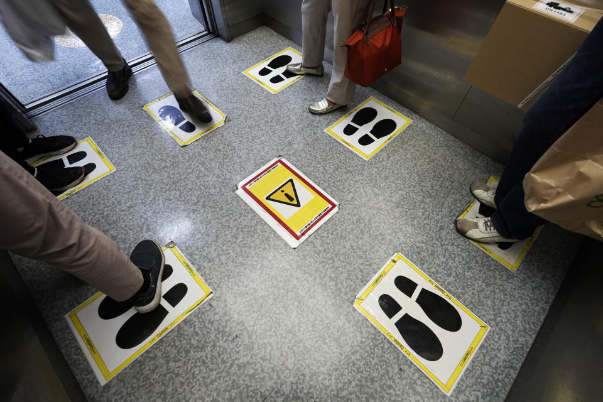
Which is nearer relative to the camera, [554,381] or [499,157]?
[554,381]

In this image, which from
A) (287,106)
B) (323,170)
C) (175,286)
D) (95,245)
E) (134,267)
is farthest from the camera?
(287,106)

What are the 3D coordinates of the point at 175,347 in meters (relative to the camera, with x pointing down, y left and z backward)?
(0.52, 0.45, -0.99)

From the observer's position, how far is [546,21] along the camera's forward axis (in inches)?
31.9

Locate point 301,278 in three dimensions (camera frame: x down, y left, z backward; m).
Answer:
(0.32, 0.00, -1.13)

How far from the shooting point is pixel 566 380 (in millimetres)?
779

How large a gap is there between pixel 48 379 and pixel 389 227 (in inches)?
49.9

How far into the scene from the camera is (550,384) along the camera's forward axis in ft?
2.66

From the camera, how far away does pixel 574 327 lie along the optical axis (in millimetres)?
889

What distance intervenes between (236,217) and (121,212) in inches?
21.1

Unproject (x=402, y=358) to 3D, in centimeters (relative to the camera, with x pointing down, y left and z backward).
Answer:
(56, -36, -98)

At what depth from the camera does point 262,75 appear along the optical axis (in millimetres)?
1846

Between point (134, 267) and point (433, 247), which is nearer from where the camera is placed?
point (134, 267)

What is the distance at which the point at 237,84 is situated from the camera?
1.79 metres

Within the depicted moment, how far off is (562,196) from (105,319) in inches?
59.1

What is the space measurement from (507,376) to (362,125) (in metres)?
1.27

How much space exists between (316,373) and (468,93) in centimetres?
143

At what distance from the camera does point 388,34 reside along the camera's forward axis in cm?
118

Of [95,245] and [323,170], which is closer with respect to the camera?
[95,245]

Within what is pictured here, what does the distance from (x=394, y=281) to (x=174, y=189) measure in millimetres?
1091

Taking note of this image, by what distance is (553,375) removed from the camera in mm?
822

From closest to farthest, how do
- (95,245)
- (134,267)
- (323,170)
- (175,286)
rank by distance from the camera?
(95,245), (134,267), (175,286), (323,170)

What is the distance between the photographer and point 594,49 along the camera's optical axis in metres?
0.63
